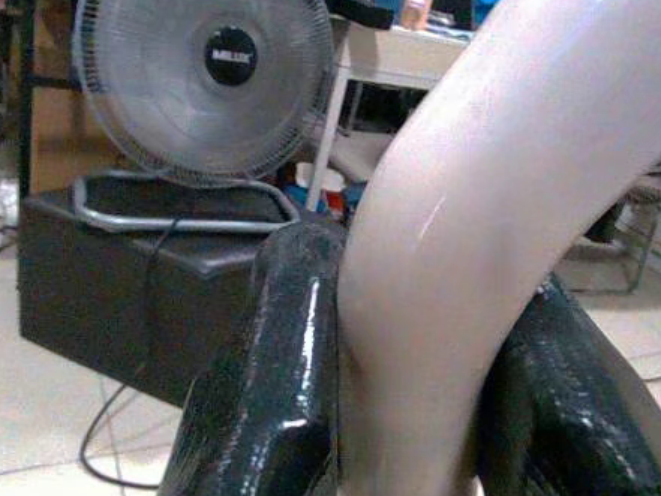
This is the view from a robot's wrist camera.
Input: Determine whether the fan located at (x=206, y=50) is located at a distance greater than 40 centimetres from the camera. Return a boolean.
Output: true
Input: distance camera the spot at pixel (x=481, y=333)
Don't use digits.
Output: six centimetres
Input: Which one is closer up, the spot at pixel (x=272, y=39) or the spot at pixel (x=421, y=345)?
Output: the spot at pixel (x=421, y=345)
Input: Measure how far the fan located at (x=206, y=50) and the curved cream dustpan handle located at (x=529, y=147) are from each other. Don't use digits.
Output: ninety-three centimetres
Input: Tell me how far it is between the spot at pixel (x=421, y=345) and the spot at pixel (x=272, y=39). Don't use digits.
Output: ninety-six centimetres
Input: Has the curved cream dustpan handle located at (x=529, y=147) got more than 3 centimetres of space between it and the camera? Return a boolean.
Output: true
